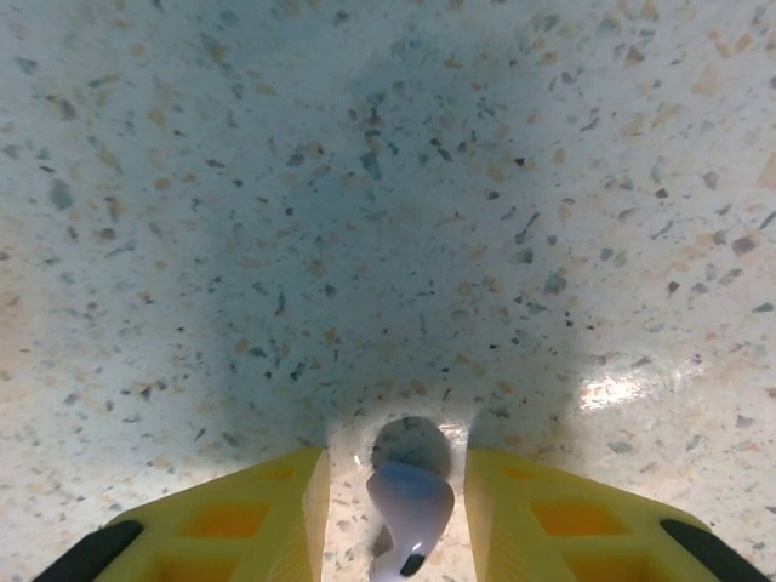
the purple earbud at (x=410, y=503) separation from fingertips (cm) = 0.9
